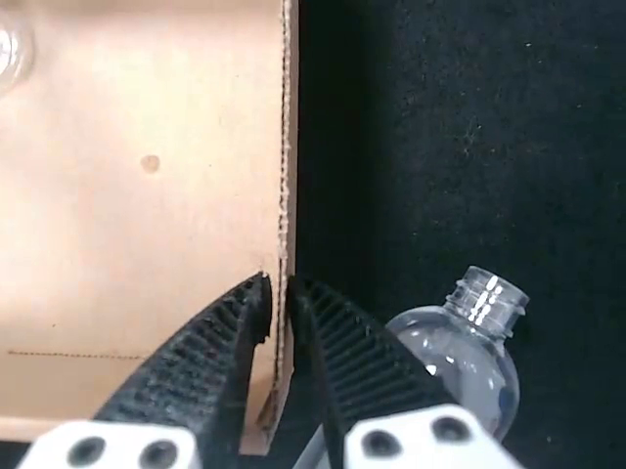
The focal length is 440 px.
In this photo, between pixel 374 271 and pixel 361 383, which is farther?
pixel 374 271

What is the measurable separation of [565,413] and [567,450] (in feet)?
0.04

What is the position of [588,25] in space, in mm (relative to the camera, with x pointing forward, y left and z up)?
(151, -95, 70)

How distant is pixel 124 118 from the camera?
0.16 metres

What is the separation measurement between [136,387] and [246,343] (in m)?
0.03

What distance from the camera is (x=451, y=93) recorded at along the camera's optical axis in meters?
0.15

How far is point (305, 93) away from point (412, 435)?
0.12m

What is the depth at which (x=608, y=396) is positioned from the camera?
14.3 centimetres

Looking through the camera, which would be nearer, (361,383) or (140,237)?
(361,383)

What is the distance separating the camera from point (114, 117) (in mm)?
160

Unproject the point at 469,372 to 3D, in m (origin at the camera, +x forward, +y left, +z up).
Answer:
(0.136, -0.049, -0.042)

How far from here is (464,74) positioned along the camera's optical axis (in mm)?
154

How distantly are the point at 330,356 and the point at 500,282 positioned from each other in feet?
0.23

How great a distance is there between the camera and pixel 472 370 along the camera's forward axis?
136mm

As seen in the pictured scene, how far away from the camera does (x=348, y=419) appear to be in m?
0.08

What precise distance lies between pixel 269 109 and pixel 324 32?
0.112ft

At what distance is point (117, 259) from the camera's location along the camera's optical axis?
0.16 meters

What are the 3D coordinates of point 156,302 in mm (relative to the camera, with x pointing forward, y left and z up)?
(160, 54, -25)

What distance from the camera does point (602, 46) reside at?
150 millimetres

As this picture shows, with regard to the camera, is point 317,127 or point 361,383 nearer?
point 361,383

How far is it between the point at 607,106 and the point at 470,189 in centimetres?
5.2
